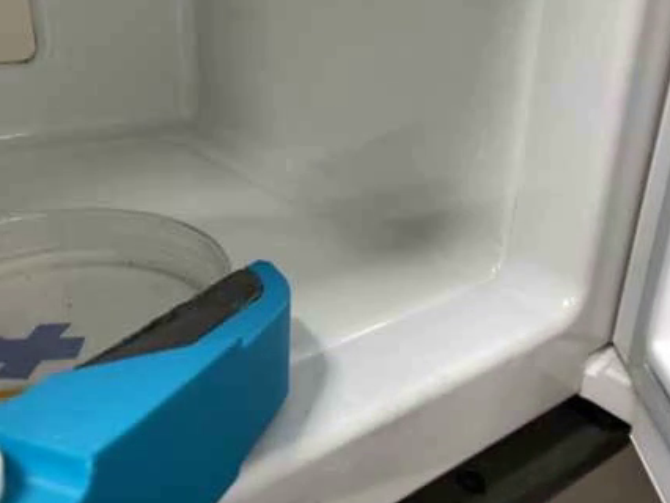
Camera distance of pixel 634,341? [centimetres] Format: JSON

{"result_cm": 22.8}

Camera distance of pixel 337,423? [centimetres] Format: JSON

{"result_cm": 18.2}

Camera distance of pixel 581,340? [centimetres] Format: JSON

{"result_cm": 23.0}

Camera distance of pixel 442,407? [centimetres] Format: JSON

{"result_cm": 20.0}

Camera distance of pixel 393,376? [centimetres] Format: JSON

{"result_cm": 19.9}

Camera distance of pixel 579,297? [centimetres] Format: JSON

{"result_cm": 22.5}

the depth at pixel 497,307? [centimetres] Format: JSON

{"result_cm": 23.2}

